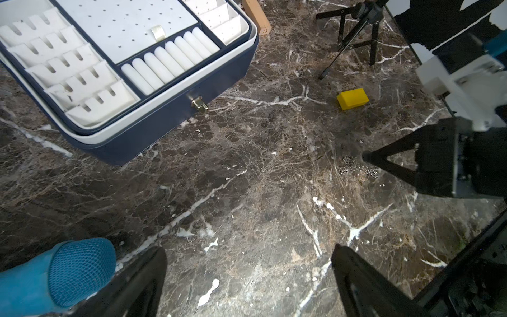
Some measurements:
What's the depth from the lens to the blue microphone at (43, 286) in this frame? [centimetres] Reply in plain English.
The depth of the blue microphone at (43, 286) is 13.0 centimeters.

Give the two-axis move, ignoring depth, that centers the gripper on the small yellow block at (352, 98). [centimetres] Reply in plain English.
Pointing the fingers straight at the small yellow block at (352, 98) calls for a shift of 19.6 centimeters to the right and 2.4 centimeters up.

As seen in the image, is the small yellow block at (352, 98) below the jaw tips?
No.

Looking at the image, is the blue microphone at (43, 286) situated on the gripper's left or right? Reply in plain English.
In the photo, the blue microphone at (43, 286) is found to the left of the gripper.

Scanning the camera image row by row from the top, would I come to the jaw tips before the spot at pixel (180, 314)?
Yes.

